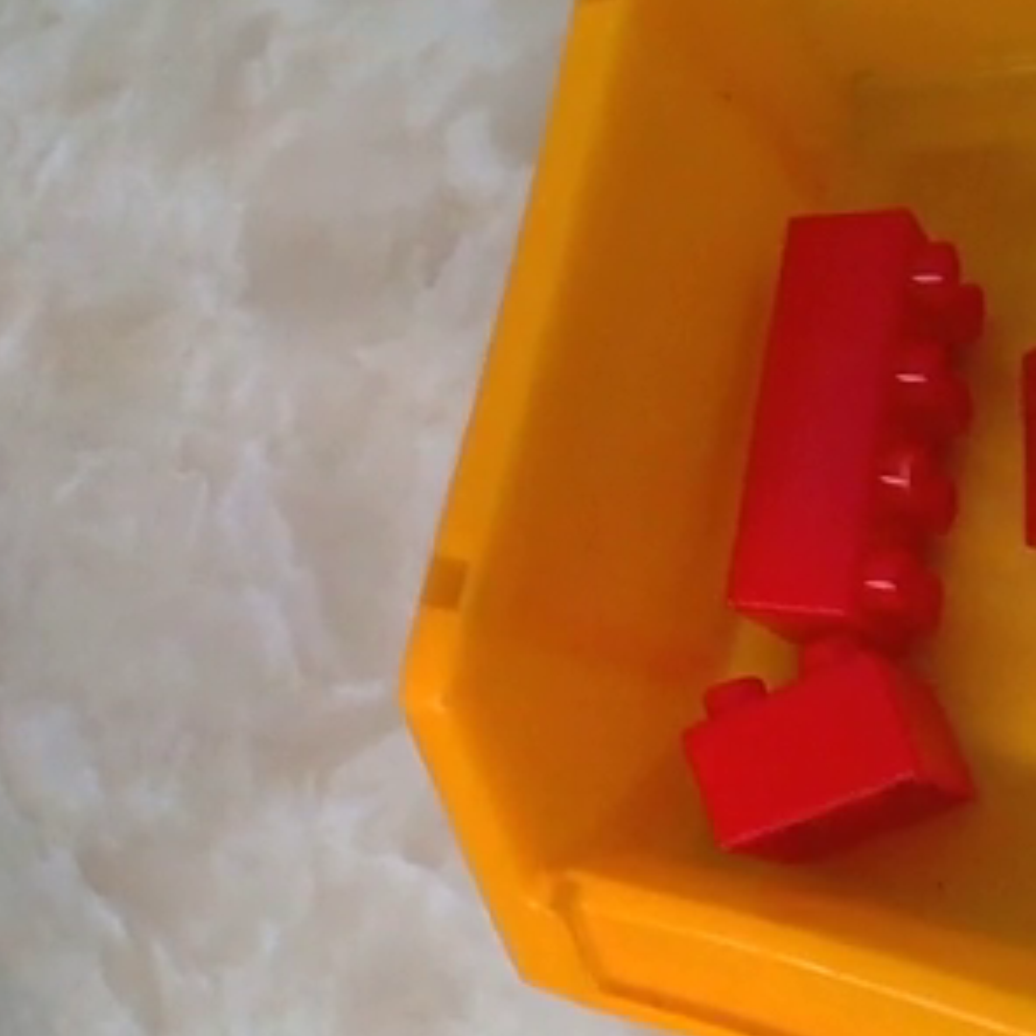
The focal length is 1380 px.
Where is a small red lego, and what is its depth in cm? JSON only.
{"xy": [824, 761], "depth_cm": 19.6}
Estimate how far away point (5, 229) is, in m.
0.41
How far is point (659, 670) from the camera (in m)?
0.22
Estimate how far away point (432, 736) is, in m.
0.19
